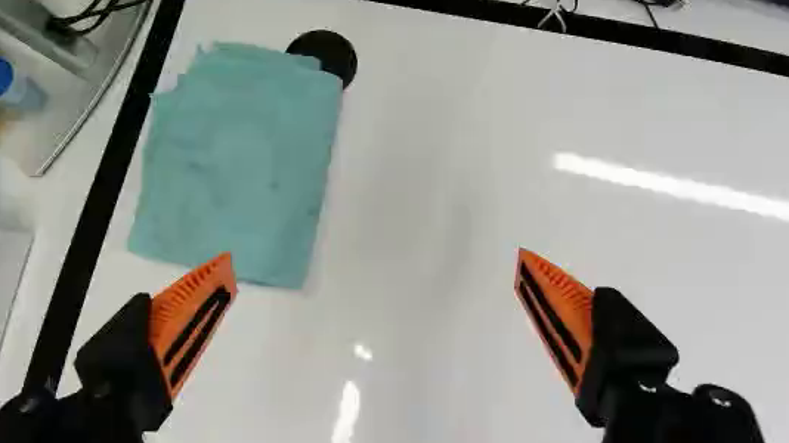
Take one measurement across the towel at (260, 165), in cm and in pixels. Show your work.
True size: about 20.5 cm
Opposite edges: (144, 143), (326, 178)
Size in the image = sqrt((326 - 144)^2 + (178 - 143)^2) = 185 px
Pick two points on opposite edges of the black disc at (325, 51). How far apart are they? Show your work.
True size: about 8.0 cm
Opposite edges: (300, 35), (355, 70)
Size in the image = sqrt((355 - 300)^2 + (70 - 35)^2) = 65 px
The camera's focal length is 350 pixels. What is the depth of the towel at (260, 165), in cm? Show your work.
Depth = focal length * true size / size in the image = 350 * 20.5 / 185 = 38.8 cm
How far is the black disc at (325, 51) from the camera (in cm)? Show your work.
Depth = focal length * true size / size in the image = 350 * 8.0 / 65 = 43.1 cm
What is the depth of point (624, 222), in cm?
37.8
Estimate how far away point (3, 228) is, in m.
0.433
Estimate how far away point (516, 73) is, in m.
0.412
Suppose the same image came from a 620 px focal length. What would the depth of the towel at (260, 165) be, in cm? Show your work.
Depth = focal length * true size / size in the image = 620 * 20.5 / 185 = 68.7 cm
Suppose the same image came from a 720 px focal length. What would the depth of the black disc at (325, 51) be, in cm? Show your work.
Depth = focal length * true size / size in the image = 720 * 8.0 / 65 = 88.6 cm
